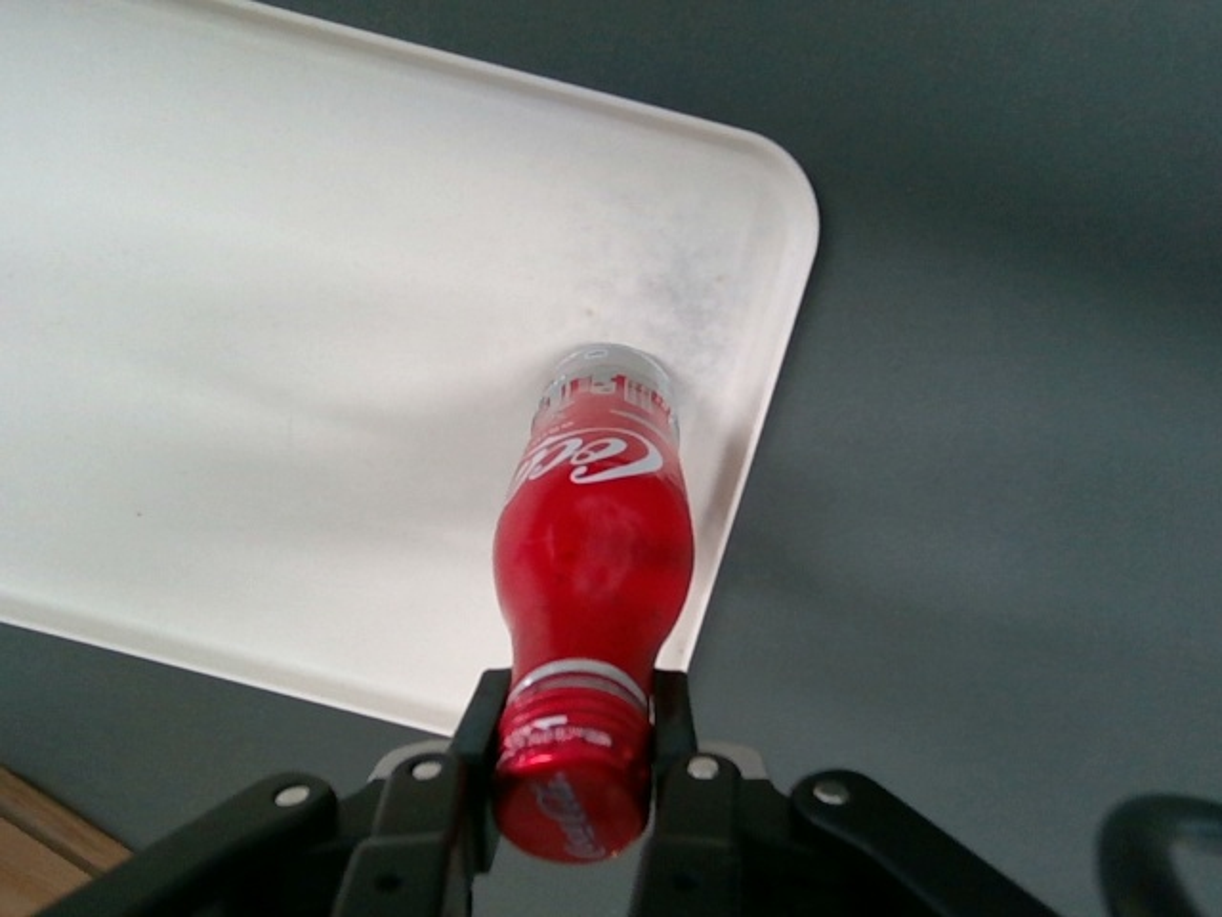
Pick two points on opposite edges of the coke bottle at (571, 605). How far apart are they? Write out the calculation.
Real size ≈ 3.9 cm
Edge pixels: (499, 605), (684, 605)
Apparent size = 684 − 499 = 185 px
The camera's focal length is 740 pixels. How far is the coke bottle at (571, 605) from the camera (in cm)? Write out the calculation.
Distance = focal length × real size / apparent size = 740 × 3.9 / 185 = 15.6 cm
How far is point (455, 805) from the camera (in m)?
0.10
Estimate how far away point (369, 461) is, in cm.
30.4
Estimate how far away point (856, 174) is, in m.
0.27
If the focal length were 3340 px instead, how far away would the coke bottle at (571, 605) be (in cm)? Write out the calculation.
Distance = focal length × real size / apparent size = 3340 × 3.9 / 185 = 70.4 cm
